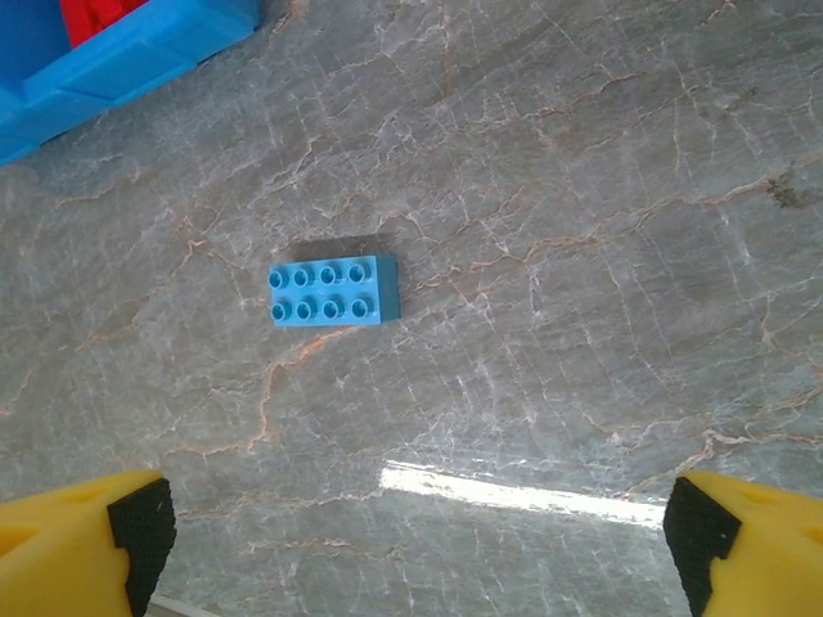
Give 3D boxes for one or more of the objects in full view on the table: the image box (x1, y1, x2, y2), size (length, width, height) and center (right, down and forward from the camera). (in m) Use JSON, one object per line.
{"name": "blue toy brick", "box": [269, 255, 400, 326], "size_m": [0.066, 0.031, 0.023], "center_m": [-0.038, -0.008, 0.248]}

